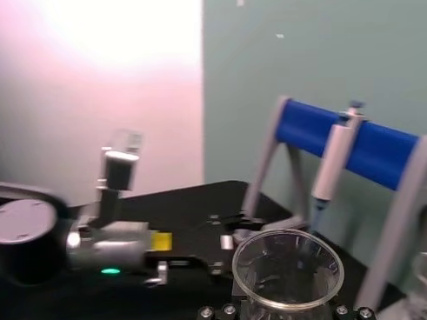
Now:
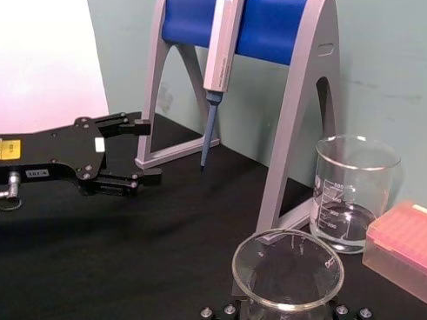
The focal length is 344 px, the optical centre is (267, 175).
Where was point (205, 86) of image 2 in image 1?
[315, 194]
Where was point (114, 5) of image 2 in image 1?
[227, 90]
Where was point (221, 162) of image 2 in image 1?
hidden
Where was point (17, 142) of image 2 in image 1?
[168, 235]
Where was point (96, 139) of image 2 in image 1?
[223, 236]
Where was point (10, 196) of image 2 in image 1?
[161, 282]
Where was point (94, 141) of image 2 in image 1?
[221, 237]
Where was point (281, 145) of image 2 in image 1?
[381, 260]
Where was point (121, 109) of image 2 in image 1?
[216, 174]
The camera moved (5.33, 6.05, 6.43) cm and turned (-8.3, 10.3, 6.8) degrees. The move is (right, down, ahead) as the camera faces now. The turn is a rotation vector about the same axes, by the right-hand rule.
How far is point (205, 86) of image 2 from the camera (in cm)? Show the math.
Same point in image 1: (315, 194)
Lens distortion: small
With the camera's turn undone = (315, 194) rotated by (8.3, -10.3, -6.8) degrees = (252, 142)
Shift in y = 142 − 86 = 56 px
Pixels from centre = 142 − 175 = -33 px
Depth = (focal length × move down − pixels from centre × move ahead) ÷ shift = (344 × 6.05 − (-33) × 6.43) ÷ 56 = (2081.2 − (-212.19)) ÷ 56 = 2293.39 ÷ 56 = 41.0 cm
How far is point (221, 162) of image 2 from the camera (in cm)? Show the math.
Same point in image 1: hidden, so can't triangulate
Estimated depth ≈ 60.7 cm
